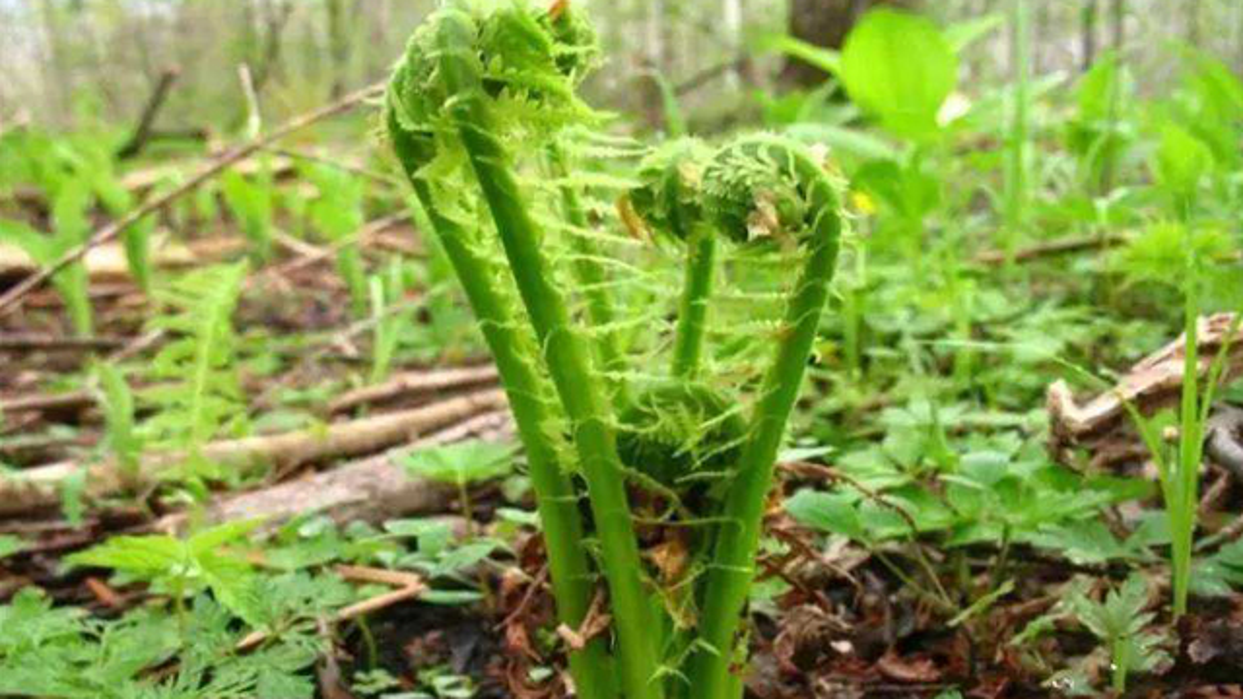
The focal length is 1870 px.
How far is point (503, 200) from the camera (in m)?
0.571
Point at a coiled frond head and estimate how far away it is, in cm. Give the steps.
Position in the image: (766, 189)
Opposite edges: (704, 183), (836, 197)
Size in pixels = √((836 - 704)² + (197 - 183)²) = 133 px
Real size ≈ 4.0 cm
Depth = focal length × real size / size in pixels = 1870 × 4.0 / 133 = 56.2 cm
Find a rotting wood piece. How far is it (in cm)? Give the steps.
Position in the image: (348, 490)
Opposite edges: (158, 529), (507, 428)
Size in pixels = √((507 - 158)² + (529 - 428)²) = 363 px
Real size ≈ 17.7 cm
Depth = focal length × real size / size in pixels = 1870 × 17.7 / 363 = 91.2 cm
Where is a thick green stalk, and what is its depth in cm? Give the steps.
Position in the image: (1185, 465)
Opposite edges: (1177, 616), (1193, 294)
Size in pixels = √((1193 - 1177)² + (616 - 294)²) = 322 px
Real size ≈ 11.4 cm
Depth = focal length × real size / size in pixels = 1870 × 11.4 / 322 = 66.2 cm
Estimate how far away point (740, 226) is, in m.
0.567
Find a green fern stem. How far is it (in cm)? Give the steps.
Position in the image: (591, 278)
Opposite edges: (554, 142), (624, 406)
Size in pixels = √((624 - 554)² + (406 - 142)²) = 273 px
Real size ≈ 9.1 cm
Depth = focal length × real size / size in pixels = 1870 × 9.1 / 273 = 62.3 cm
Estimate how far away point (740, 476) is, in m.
0.597
